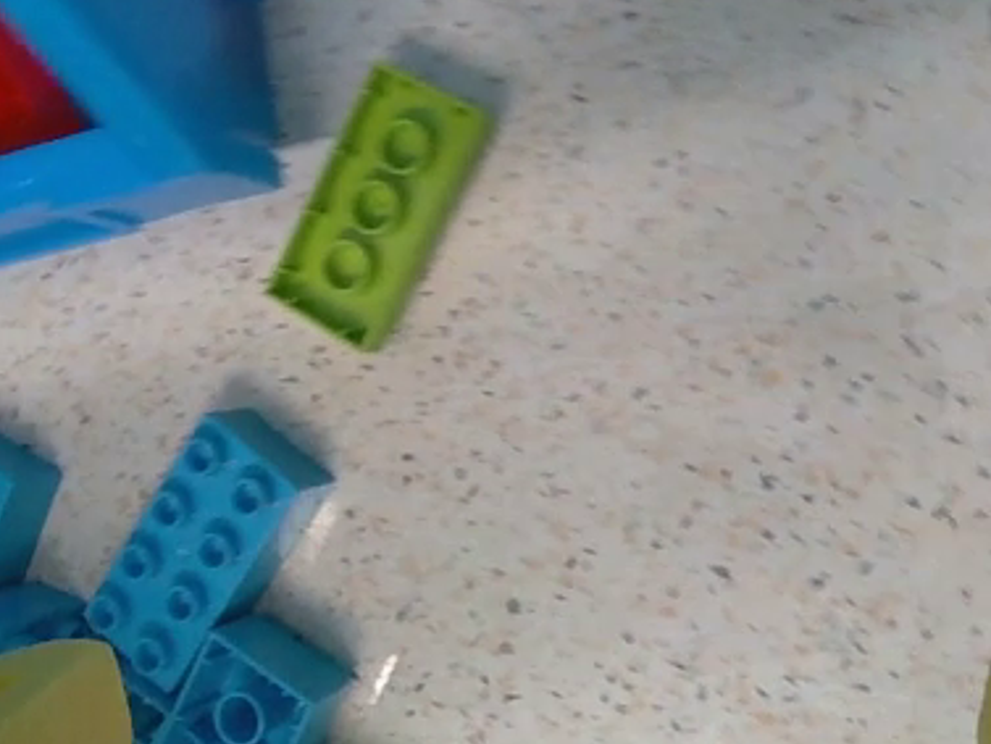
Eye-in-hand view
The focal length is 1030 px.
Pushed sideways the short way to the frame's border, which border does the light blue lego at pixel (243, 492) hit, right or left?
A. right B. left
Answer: B
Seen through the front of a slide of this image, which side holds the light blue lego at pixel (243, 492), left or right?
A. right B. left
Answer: B
